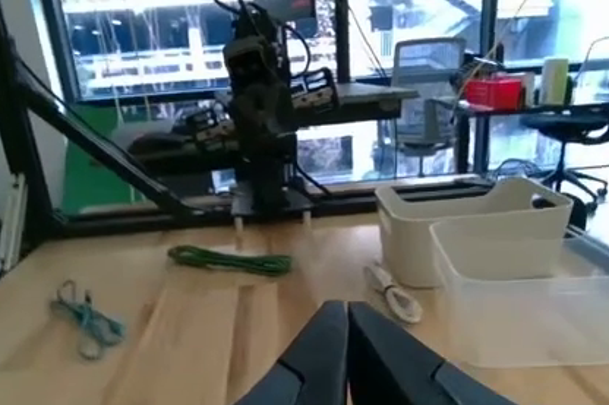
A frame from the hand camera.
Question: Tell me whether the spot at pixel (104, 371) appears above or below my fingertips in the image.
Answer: The spot at pixel (104, 371) appears below the fingertips in the image.

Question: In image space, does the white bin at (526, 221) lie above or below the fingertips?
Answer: In the picture, the white bin at (526, 221) is above the fingertips.

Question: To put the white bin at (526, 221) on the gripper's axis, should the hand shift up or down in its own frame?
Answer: To aim directly at the white bin at (526, 221), the end effector must shift, in its own frame, down.

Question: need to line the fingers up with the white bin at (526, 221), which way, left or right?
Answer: To line up with the white bin at (526, 221), the gripper must shift right.

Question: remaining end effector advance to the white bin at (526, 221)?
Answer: Moving straight along its axis, the tool tip reaches the level of the white bin at (526, 221) after 365 mm.

